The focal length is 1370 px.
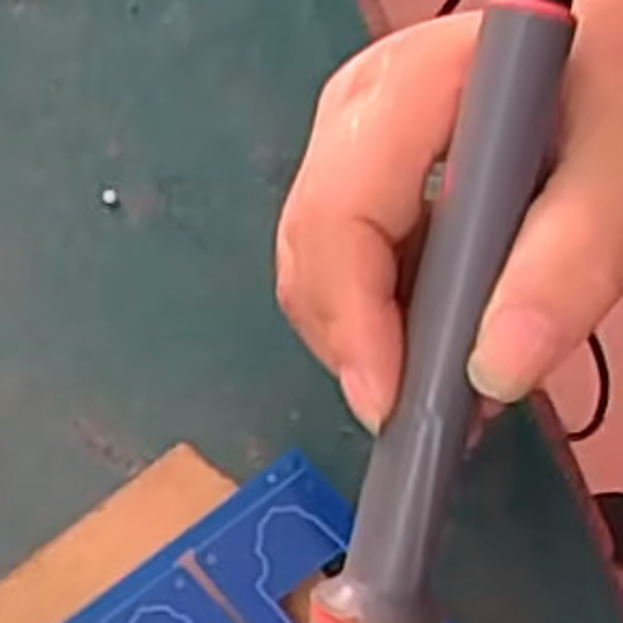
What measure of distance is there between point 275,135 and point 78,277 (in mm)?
71

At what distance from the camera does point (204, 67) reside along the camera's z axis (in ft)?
1.377

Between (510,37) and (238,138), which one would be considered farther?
(238,138)

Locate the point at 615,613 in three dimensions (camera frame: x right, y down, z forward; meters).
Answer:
(0.078, 0.077, 0.344)

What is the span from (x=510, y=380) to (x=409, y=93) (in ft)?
0.201

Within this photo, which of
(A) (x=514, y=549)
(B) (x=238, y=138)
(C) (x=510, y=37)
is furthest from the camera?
(B) (x=238, y=138)

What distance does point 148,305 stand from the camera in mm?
383

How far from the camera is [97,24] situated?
0.427 m

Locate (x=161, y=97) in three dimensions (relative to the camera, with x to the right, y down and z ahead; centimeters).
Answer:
(-4.4, -6.2, 41.5)

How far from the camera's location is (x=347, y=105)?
0.944 feet

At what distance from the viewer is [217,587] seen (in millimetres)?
336

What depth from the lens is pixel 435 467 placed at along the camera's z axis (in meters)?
0.277

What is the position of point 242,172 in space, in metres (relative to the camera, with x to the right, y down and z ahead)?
(-0.020, -0.040, 0.404)

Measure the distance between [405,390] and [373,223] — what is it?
0.112 feet

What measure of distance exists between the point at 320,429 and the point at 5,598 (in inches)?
3.67

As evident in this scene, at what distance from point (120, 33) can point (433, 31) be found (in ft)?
0.506

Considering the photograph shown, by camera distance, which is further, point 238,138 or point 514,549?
point 238,138

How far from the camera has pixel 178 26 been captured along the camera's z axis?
0.425 m

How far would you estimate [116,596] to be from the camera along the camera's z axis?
335 millimetres

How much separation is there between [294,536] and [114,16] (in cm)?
17.7

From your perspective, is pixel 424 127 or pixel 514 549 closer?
pixel 424 127

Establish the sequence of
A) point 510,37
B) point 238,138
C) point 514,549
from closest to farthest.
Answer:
point 510,37 → point 514,549 → point 238,138

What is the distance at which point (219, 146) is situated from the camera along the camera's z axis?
0.407 m
